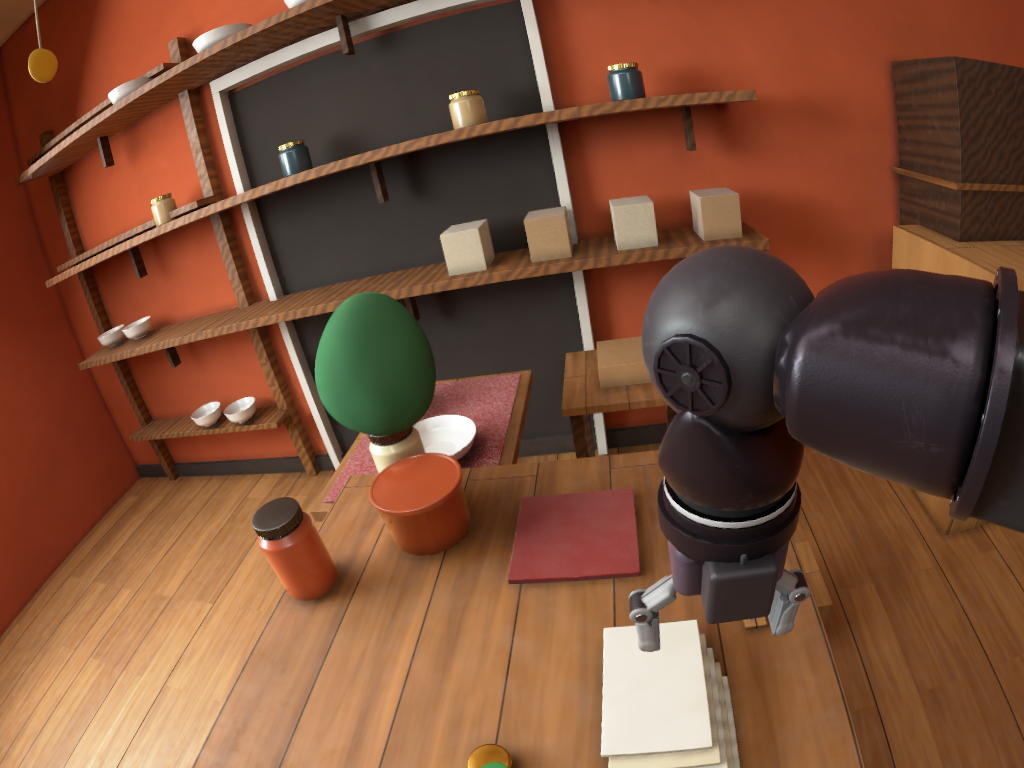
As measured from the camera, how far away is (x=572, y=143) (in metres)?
1.833

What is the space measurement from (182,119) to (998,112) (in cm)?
329.8

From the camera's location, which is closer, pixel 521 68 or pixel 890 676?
pixel 890 676

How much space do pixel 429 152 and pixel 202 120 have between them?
1.107 metres

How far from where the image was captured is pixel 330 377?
703mm

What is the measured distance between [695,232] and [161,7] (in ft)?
8.508

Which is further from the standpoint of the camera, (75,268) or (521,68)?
(75,268)

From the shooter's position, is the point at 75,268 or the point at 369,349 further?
the point at 75,268

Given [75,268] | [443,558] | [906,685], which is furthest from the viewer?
[75,268]

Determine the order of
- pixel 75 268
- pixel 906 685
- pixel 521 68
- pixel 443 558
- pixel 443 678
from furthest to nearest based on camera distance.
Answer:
pixel 75 268
pixel 521 68
pixel 906 685
pixel 443 558
pixel 443 678

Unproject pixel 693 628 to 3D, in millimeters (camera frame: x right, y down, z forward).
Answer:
(225, 303, 585)

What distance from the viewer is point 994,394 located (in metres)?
0.097

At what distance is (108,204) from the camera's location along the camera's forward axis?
2.138m

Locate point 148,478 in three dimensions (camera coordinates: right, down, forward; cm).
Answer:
(-247.1, 64.2, 298.8)

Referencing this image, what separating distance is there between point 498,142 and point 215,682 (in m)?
2.265

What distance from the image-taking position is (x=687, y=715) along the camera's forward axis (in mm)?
481

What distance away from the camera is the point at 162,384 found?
2631 mm

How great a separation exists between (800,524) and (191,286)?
9.573 ft

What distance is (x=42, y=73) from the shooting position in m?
1.241

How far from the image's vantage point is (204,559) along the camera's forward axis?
84.99 inches

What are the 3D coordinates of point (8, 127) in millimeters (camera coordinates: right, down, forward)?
(-3052, -1555, 1903)

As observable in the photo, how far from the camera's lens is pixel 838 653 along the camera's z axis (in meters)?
1.210

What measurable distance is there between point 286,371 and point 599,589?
7.115 ft
